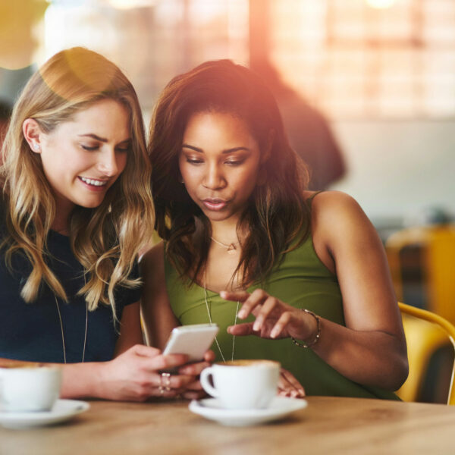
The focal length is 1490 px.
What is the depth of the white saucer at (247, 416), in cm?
167.3
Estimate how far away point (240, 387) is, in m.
1.68
